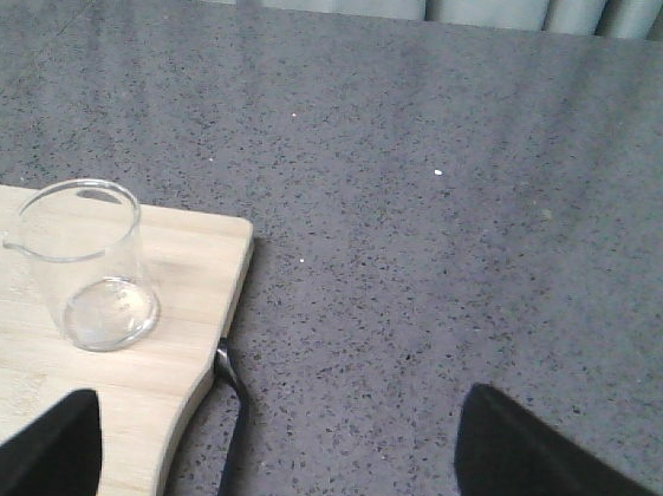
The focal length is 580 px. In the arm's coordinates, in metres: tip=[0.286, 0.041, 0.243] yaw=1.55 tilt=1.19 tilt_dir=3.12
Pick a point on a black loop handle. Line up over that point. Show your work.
Black loop handle: at (225, 474)
Going straight down, the gripper lands: below the image
Offset right in the image ~ -0.027 m
Offset up in the image ~ 0.048 m
Image right, in the arm's axes = (cos(yaw), sin(yaw)) = (cos(1.55), sin(1.55)) = (0.021, 1.000)
Image up, in the arm's axes = (-sin(yaw), cos(yaw)) = (-1.000, 0.021)
Move = offset right * image right + offset up * image up = -0.027 * (0.021, 1.000) + 0.048 * (-1.000, 0.021) = (-0.049, -0.026) m
Target = tip + move = (0.286, 0.041) + (-0.049, -0.026) = (0.237, 0.015) m
Length of the move = sqrt((-0.049)**2 + (-0.026)**2) = 0.055 m
Lined up already (within 0.02 m)? 0.055 >= 0.02, so no
